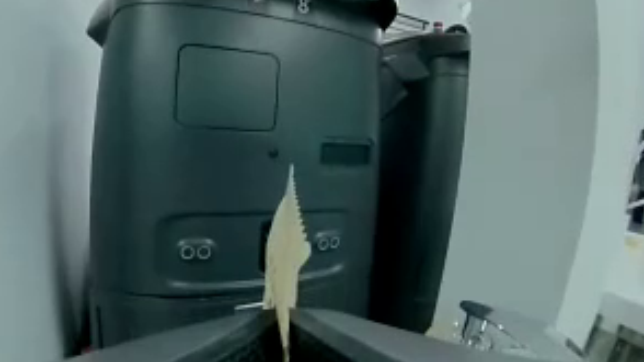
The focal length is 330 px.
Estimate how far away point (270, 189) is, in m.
0.537
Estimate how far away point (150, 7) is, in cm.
46.8
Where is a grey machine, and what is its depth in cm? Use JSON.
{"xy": [237, 38], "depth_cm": 49.8}
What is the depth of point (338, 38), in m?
0.568
